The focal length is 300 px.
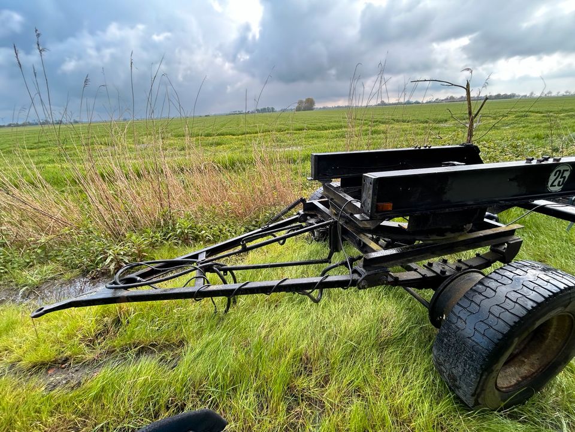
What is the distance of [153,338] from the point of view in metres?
2.31

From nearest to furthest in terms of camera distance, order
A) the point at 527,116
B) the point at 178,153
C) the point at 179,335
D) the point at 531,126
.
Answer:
1. the point at 179,335
2. the point at 178,153
3. the point at 531,126
4. the point at 527,116

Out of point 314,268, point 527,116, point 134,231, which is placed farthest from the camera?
point 527,116

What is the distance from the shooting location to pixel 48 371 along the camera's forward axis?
6.95ft

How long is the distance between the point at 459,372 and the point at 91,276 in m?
3.61

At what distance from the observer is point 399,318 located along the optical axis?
2.35m

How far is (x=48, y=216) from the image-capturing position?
13.1 feet

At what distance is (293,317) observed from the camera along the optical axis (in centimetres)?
238

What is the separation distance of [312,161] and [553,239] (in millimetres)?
3077

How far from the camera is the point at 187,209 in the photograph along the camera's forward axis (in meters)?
4.51

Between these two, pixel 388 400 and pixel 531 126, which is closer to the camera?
pixel 388 400

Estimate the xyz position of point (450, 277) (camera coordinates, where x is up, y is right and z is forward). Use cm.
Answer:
(-38, 101, 188)

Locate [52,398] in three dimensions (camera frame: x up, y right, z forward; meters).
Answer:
(-1.09, -1.41, 1.83)

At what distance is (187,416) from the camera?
1.12m

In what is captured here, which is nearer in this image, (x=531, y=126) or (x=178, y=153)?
(x=178, y=153)

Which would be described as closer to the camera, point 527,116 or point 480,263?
point 480,263

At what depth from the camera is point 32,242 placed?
388cm

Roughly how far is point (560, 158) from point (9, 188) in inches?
221

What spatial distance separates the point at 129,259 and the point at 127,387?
2004mm

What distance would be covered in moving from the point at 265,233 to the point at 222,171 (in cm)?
313

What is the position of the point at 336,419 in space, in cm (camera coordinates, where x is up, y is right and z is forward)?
(-110, 26, 165)

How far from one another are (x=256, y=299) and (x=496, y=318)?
1.77m

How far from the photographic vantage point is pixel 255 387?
72.7 inches
